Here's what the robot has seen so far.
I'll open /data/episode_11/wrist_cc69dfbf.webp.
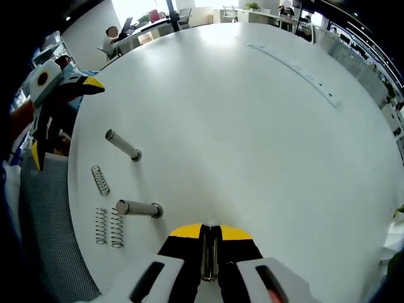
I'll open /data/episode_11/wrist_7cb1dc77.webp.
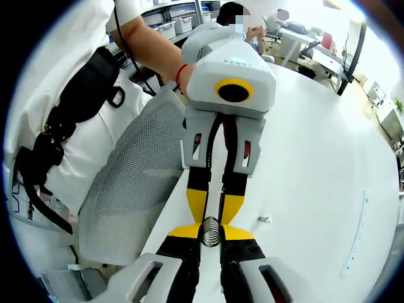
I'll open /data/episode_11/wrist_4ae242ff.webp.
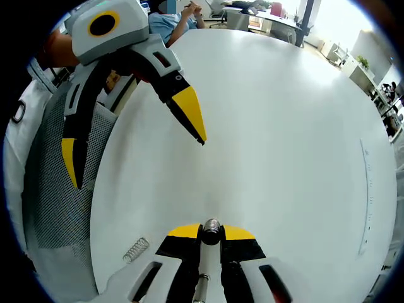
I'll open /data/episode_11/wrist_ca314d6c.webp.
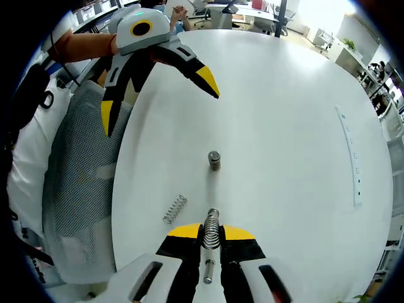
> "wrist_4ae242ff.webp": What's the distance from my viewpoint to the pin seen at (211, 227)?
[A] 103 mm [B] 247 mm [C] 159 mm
[A] 103 mm
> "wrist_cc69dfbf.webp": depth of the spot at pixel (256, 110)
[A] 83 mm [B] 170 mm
[B] 170 mm
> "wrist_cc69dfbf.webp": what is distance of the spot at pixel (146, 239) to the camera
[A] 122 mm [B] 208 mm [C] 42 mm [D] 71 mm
[A] 122 mm
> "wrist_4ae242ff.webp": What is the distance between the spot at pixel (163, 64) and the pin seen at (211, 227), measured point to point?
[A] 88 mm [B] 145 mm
[B] 145 mm
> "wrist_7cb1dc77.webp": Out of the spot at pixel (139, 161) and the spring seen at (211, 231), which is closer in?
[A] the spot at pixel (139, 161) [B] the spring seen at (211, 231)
[B] the spring seen at (211, 231)
